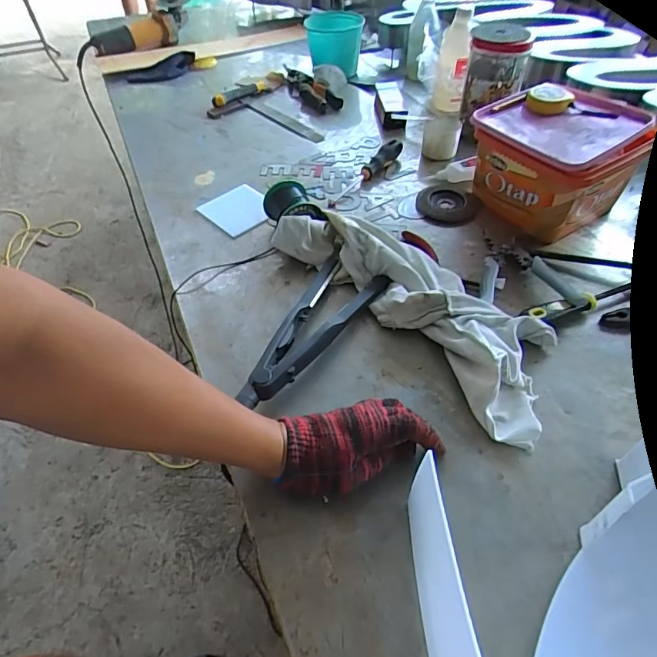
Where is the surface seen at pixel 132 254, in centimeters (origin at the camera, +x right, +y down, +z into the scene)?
(-80.7, -30.6, 190.4)

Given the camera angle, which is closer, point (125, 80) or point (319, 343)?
point (319, 343)

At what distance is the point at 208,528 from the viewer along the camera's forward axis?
1.148 metres

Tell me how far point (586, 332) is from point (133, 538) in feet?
3.626

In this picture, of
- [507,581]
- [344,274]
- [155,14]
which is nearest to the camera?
[507,581]

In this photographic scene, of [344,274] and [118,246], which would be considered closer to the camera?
[344,274]

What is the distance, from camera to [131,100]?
107.7cm

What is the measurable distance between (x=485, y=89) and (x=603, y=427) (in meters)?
0.644

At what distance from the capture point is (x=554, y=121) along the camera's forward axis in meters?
0.691

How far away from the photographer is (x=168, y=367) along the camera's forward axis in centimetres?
34.4

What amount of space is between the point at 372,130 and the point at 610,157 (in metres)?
0.465

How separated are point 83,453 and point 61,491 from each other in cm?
10.5

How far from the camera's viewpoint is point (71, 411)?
0.286m

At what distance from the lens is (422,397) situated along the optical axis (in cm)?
51.7

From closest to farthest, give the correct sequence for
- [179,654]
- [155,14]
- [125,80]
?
1. [179,654]
2. [125,80]
3. [155,14]

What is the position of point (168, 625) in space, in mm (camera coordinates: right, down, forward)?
(-353, 655, 1017)

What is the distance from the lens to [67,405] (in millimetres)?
284

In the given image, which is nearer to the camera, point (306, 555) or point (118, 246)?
point (306, 555)

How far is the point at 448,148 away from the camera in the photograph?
2.775ft

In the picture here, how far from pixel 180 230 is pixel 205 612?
84.3 cm

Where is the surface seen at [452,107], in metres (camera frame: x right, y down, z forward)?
(0.267, -0.476, 0.993)

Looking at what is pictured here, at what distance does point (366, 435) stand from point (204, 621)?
0.867 m

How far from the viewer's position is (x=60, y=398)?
0.919 feet
